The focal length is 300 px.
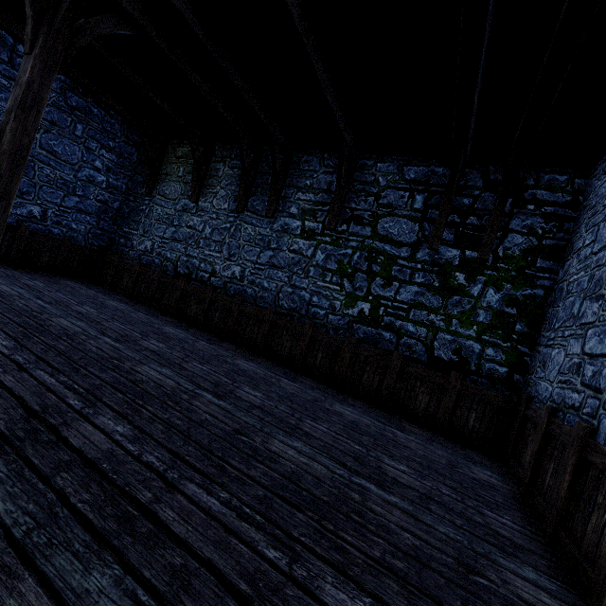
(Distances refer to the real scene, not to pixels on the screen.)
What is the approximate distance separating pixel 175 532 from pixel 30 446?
43.1 inches

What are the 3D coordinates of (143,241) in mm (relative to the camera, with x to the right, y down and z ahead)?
(-4982, -1907, 9461)

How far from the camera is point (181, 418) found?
9.31 feet

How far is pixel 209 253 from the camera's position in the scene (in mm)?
8312

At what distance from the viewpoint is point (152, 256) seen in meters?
9.20

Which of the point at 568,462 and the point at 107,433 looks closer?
the point at 107,433

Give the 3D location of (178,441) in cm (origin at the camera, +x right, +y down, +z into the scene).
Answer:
(-100, 112, 244)

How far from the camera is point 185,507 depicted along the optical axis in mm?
1800

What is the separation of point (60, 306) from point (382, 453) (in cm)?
582

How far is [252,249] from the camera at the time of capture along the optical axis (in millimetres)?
7758

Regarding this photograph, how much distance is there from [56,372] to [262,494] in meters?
2.34

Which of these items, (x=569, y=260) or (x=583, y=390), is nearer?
(x=583, y=390)

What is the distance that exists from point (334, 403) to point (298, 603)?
11.6ft

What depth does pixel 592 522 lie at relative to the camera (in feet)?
7.75

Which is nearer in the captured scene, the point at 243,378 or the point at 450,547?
the point at 450,547

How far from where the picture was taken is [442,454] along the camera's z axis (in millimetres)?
4164

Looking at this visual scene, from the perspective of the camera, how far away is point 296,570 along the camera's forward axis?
1.62 meters

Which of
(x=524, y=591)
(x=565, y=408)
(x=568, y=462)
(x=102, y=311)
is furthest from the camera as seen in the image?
(x=102, y=311)

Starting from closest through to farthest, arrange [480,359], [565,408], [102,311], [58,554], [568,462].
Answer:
[58,554] < [568,462] < [565,408] < [480,359] < [102,311]

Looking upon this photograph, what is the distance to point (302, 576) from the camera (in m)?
1.60

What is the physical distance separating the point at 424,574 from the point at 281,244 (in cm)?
648

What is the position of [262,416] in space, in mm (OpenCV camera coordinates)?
(-464, 1305, 3494)

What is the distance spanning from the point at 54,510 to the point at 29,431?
2.58 ft
